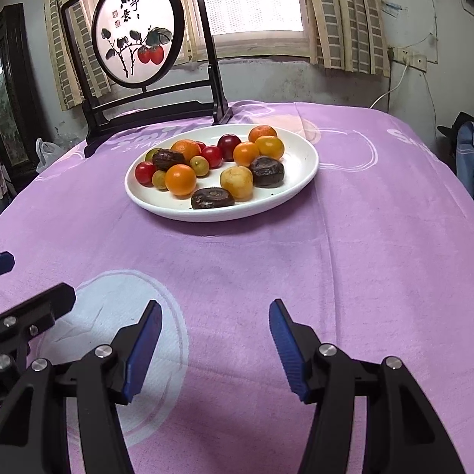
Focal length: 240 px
Question: Which side of the image would the purple cloth @ [383, 256] move toward on its way to the white plate @ [300, 159], the left or the right?
Answer: left

Question: When the small red tomato @ [144, 171] is the comparison point, does the purple cloth @ [383, 256] sit farther from the camera or closer to it?
Answer: closer

Question: Toward the purple cloth @ [383, 256]: does the orange fruit @ [180, 178] go closer to the camera or farther from the camera?
Answer: closer

Question: In the picture, is the small red tomato @ [144, 171] further left or further right than the purple cloth @ [383, 256]?
Answer: left

Question: which way does the orange fruit @ [180, 178] need to move to get to the purple cloth @ [383, 256]? left or right?
Answer: right

